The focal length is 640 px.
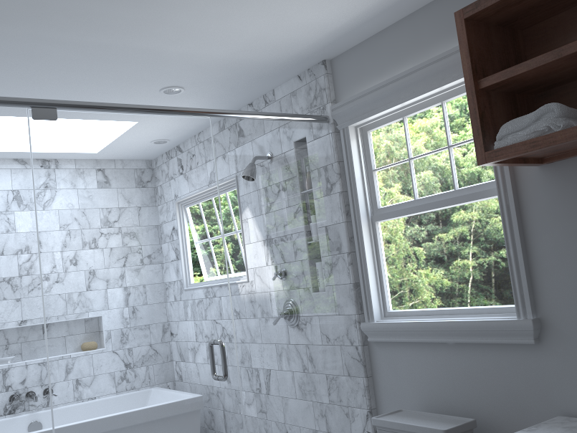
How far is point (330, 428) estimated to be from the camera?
561 cm

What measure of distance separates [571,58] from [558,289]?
2.86 ft

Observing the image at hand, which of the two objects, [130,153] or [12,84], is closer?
[12,84]

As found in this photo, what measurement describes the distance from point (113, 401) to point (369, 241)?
3.90 meters

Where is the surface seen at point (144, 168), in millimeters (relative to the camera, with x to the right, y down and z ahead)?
(-1790, -592, 7880)

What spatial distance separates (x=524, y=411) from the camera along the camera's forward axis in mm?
2548

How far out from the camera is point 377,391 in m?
3.26

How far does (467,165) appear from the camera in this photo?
15034mm

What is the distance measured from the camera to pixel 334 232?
6.63 meters

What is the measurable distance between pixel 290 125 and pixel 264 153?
1.61ft

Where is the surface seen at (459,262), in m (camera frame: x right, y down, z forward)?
(3.90, 1.06, 14.56)

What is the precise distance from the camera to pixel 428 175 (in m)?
15.5

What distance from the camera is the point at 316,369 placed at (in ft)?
19.1

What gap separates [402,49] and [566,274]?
1293 millimetres

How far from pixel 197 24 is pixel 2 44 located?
844 millimetres

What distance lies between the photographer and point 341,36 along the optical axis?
3.14 m

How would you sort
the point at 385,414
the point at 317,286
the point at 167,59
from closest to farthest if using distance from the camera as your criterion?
the point at 385,414
the point at 167,59
the point at 317,286

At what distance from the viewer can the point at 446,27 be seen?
2.79 meters

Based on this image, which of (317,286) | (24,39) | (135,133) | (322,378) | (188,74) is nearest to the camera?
(24,39)

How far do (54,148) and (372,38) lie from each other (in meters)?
5.18

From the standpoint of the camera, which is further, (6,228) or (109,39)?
(6,228)

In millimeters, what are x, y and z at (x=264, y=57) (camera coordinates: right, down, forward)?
(-127, -824, 3296)

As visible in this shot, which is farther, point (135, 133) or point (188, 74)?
point (135, 133)
